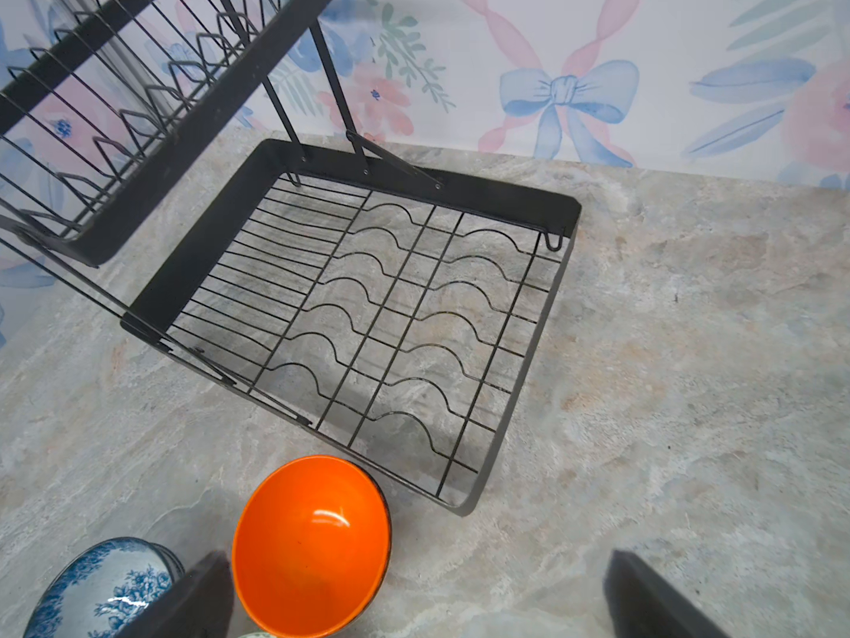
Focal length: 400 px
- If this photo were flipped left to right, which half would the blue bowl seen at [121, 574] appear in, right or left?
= right
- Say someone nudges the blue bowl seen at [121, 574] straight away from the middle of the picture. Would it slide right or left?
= left
